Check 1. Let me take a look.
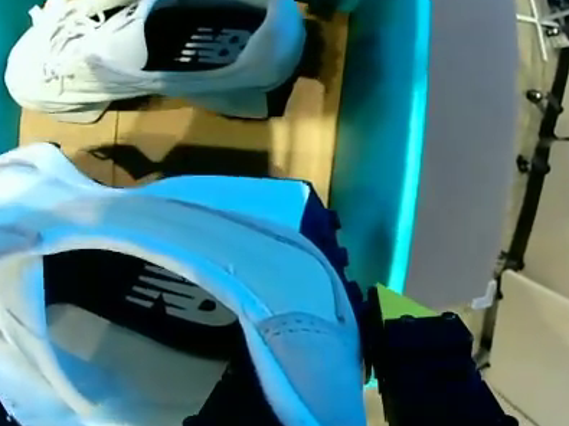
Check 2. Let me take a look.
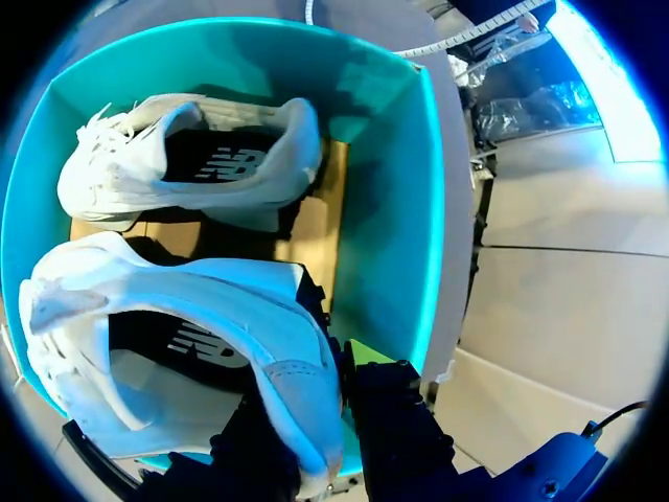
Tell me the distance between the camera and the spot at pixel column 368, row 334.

Roughly 0.16 m.

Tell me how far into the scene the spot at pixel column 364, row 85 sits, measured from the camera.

Close to 0.13 m.

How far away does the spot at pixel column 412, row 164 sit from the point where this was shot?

Maybe 0.13 m.

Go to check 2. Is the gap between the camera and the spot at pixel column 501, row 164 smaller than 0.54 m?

no

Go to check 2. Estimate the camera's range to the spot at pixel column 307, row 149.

It's 0.11 m away.

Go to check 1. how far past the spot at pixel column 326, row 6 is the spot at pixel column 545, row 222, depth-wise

My estimate is 0.77 m.

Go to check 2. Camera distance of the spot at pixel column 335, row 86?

It's roughly 0.14 m from the lens.

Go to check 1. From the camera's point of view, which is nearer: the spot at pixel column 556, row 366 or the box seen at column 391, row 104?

The box seen at column 391, row 104, it seems.

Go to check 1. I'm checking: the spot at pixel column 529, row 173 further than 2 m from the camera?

no

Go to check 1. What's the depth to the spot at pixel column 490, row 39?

Looks like 0.26 m.

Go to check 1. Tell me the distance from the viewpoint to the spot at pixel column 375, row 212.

Estimated at 0.18 m.

